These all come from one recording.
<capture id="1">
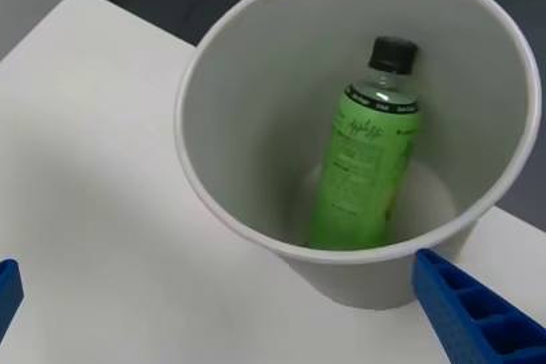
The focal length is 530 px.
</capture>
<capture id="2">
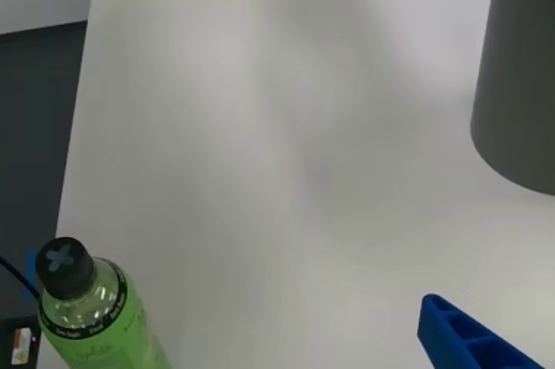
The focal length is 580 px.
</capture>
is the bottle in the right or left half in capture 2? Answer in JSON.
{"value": "left"}
